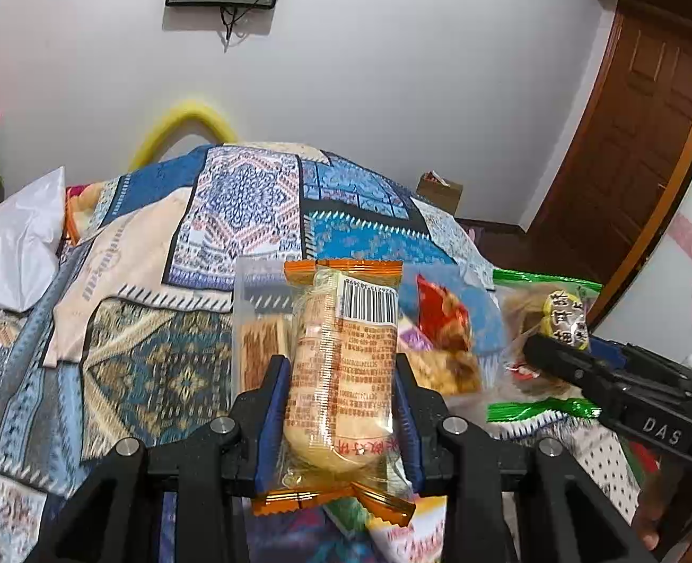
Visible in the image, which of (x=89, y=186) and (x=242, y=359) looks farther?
(x=89, y=186)

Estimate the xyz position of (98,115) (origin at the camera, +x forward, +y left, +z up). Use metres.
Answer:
(0.879, 0.971, 0.654)

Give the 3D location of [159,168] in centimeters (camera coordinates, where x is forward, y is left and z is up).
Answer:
(52.5, 35.7, 21.7)

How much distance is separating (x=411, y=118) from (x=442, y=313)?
4.326 feet

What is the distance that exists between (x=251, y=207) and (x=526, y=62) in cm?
172.1

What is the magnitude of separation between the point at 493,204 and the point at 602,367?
2.053 m

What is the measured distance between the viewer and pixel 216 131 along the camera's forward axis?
1118mm

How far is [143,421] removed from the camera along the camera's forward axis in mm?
225

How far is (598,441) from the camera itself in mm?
248

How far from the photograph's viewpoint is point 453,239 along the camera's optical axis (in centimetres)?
57.3

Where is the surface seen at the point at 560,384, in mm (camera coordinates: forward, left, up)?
(141, -114, -55)

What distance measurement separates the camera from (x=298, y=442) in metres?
0.090

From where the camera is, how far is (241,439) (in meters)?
0.074

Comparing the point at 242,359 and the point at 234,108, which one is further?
the point at 234,108

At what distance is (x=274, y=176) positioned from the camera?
1.598 ft

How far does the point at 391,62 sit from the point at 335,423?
1.436 meters

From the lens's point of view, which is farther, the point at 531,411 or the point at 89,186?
the point at 89,186

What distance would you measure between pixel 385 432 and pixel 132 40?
1.379m

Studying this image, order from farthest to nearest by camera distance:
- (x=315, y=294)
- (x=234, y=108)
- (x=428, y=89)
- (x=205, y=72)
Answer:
1. (x=428, y=89)
2. (x=234, y=108)
3. (x=205, y=72)
4. (x=315, y=294)

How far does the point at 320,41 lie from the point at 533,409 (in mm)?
1331

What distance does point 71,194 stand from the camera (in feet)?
1.630

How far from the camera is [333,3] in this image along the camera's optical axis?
2.964ft

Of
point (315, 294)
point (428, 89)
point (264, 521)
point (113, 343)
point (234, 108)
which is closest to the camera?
point (315, 294)
